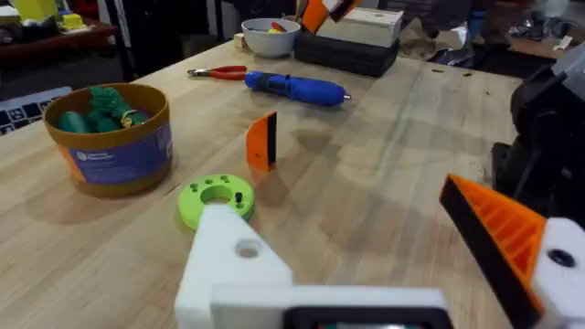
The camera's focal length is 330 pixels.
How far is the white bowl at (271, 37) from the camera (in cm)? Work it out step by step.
Real size: about 12.8 cm
Opposite edges: (244, 37), (295, 37)
Apparent size = 295 - 244 = 51 px
Depth = focal length * real size / apparent size = 330 * 12.8 / 51 = 82.8 cm
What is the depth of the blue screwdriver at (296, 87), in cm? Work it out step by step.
Real size: about 4.5 cm
Opposite edges: (294, 100), (299, 76)
Apparent size = sqrt((299 - 294)^2 + (100 - 76)^2) = 25 px
Depth = focal length * real size / apparent size = 330 * 4.5 / 25 = 59.4 cm
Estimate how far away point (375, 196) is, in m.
0.44
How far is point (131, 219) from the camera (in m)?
0.39
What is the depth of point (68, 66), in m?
3.21
